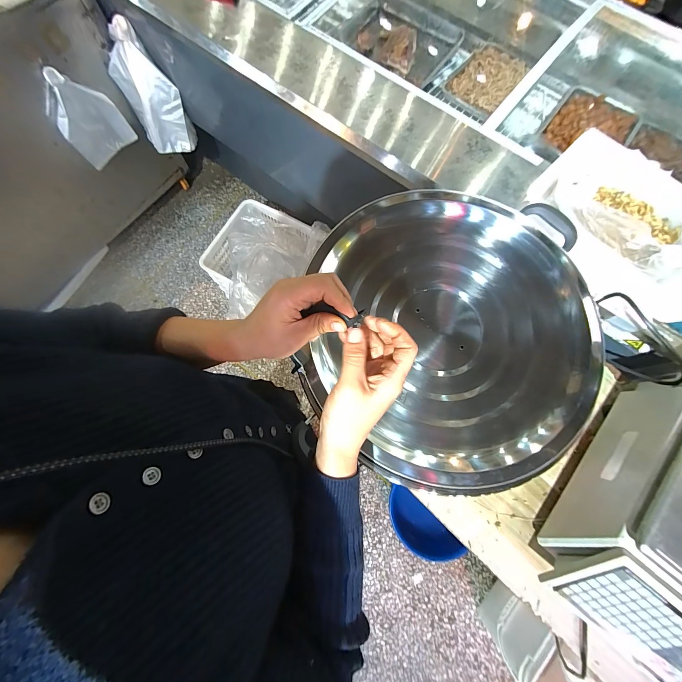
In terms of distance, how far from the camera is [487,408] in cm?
41.9

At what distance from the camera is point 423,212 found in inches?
18.20

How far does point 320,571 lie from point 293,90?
93.6 centimetres

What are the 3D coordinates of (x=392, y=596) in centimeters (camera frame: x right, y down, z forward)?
(19.9, 99.0, 115.7)

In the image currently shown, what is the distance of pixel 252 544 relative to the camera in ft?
0.679

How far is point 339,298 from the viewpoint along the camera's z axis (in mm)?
258

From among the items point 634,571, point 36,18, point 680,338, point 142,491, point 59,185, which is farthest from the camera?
point 59,185

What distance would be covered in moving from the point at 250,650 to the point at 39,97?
56.93 inches

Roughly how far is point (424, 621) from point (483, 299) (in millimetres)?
1338

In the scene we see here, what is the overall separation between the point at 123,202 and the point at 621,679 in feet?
6.376

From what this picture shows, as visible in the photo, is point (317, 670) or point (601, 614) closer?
point (317, 670)

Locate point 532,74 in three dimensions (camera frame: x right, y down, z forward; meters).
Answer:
(0.461, -0.642, 0.718)

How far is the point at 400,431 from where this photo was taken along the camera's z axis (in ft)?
1.310

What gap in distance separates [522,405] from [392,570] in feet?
3.691

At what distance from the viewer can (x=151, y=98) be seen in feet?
3.330

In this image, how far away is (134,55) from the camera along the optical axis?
938 millimetres

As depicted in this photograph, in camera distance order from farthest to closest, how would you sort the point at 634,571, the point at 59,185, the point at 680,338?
the point at 59,185 → the point at 680,338 → the point at 634,571

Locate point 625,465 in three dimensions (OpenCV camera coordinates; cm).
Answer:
(47.8, 20.9, 50.0)

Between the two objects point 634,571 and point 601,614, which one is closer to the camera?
point 634,571

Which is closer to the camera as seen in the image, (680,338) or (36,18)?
(680,338)

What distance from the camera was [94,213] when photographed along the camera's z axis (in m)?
1.208

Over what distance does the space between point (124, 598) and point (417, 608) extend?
1.415 meters

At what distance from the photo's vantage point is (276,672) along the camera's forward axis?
193 millimetres
